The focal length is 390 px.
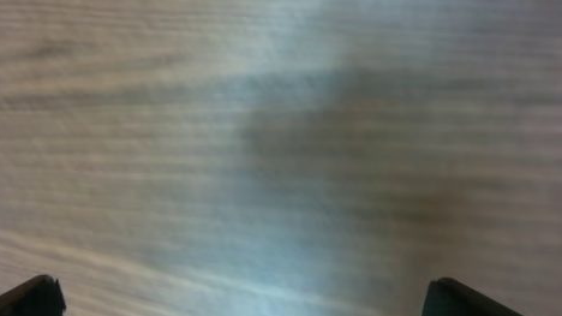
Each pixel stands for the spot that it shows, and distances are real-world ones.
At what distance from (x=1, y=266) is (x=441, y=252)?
26.6 centimetres

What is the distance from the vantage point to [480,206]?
0.598 feet

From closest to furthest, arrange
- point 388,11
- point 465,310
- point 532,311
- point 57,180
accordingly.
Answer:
point 465,310 → point 388,11 → point 532,311 → point 57,180

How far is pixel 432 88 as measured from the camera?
0.563 feet

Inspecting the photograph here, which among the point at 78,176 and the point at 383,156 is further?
the point at 78,176

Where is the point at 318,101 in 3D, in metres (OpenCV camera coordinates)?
(0.017, -0.026, 0.180)

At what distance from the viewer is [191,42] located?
18.1cm

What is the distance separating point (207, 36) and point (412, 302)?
164 mm

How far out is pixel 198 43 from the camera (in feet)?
0.594

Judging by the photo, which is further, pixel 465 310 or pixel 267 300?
pixel 267 300

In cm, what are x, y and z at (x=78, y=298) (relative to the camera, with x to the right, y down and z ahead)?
(-12.9, 9.0, 23.7)

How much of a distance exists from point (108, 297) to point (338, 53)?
19.6 centimetres

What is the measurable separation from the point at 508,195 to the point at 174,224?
0.161 m

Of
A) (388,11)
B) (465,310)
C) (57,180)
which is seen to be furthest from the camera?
(57,180)

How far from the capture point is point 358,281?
7.96 inches

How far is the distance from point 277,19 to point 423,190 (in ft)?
0.332

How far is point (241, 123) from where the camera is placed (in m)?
0.189

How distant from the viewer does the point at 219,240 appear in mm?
208

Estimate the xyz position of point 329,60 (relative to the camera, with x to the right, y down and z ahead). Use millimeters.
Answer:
(21, -43, 175)

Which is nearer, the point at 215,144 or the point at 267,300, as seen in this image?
the point at 215,144

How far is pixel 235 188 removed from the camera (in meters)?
0.198

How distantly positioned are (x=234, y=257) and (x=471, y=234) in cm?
11.6

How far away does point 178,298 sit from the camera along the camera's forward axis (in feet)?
0.734
